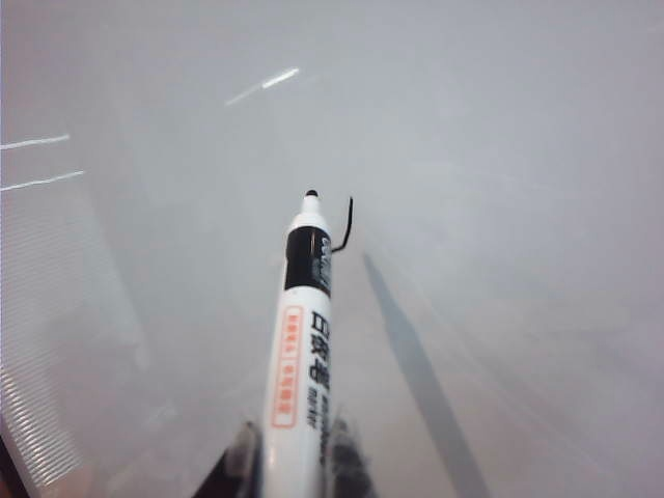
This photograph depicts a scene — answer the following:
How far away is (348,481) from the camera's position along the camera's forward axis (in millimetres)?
79

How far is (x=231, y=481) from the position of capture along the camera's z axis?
0.079 m
